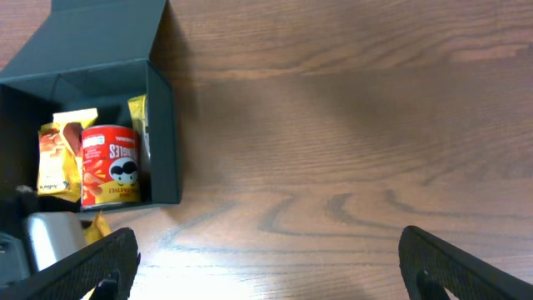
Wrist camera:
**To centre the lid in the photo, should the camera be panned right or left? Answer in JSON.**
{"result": "left"}

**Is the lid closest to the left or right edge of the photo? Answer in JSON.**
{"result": "left"}

